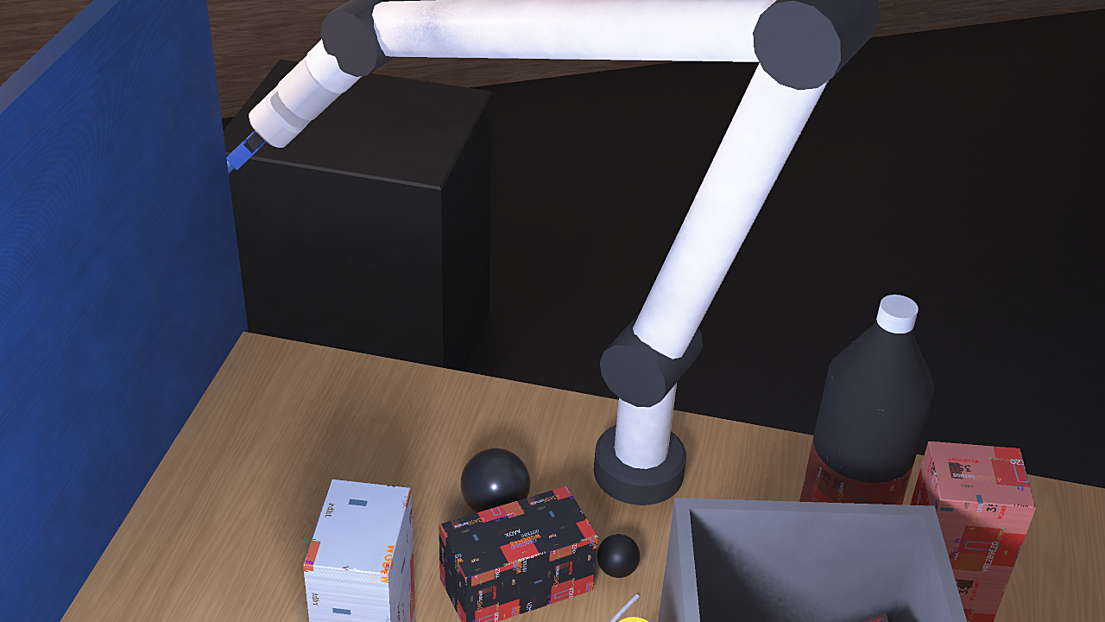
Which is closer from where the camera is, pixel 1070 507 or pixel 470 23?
pixel 470 23

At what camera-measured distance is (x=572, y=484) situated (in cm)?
138.1

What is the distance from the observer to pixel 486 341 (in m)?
2.895

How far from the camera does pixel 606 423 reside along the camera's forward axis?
145.0 centimetres

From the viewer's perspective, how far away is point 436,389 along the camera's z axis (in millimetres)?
1481

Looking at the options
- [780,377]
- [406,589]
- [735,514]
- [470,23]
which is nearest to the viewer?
[735,514]

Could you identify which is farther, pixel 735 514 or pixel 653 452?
pixel 653 452

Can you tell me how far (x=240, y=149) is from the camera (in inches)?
55.53

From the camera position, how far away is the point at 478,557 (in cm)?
120.6

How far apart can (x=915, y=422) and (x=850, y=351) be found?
79 millimetres

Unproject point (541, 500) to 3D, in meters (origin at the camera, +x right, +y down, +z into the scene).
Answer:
(-0.010, 0.171, 1.261)

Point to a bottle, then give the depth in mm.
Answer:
(871, 414), 1136 mm

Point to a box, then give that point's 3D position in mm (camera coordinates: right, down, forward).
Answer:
(517, 556), at (-30, 212, 1209)

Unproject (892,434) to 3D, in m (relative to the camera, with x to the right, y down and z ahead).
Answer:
(0.279, 0.102, 1.147)

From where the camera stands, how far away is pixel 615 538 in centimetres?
127.5

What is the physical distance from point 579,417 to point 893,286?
5.915 feet

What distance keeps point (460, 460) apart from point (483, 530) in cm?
17.8

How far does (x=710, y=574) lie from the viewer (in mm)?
1109

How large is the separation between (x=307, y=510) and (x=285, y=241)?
124.0 centimetres
